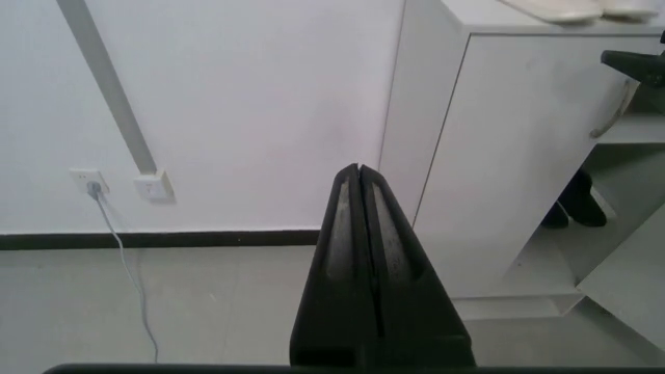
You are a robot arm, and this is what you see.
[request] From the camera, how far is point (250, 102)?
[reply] 0.664 meters
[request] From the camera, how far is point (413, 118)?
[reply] 0.529 meters
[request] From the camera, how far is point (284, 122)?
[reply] 0.697 meters
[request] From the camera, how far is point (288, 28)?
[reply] 0.580 meters
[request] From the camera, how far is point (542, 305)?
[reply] 0.894 meters
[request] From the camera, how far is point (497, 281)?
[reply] 0.734 meters
